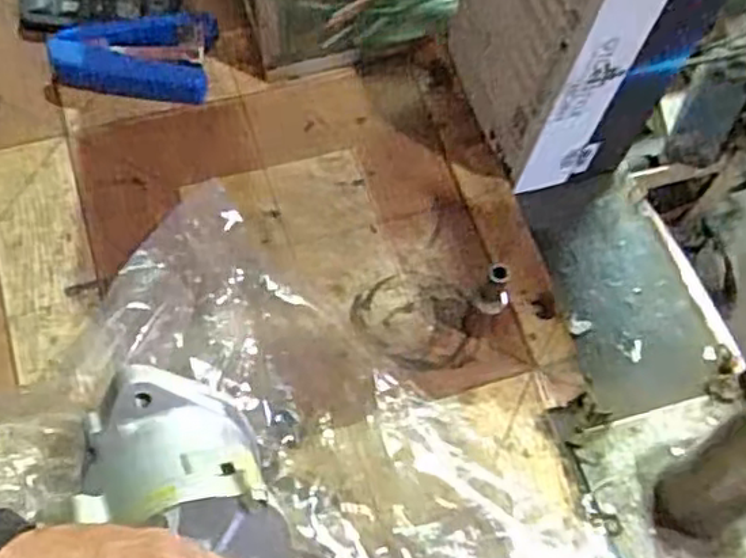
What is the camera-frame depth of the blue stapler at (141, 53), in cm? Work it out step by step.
Edge pixels: (45, 46), (203, 60)
Actual span across the line of sight ≈ 11.4 cm
Span in the image = √((203 - 45)² + (60 - 46)²) = 159 px
Focal length ≈ 810 px
Depth = focal length · actual span / span in the image = 810 · 11.4 / 159 = 58.1 cm
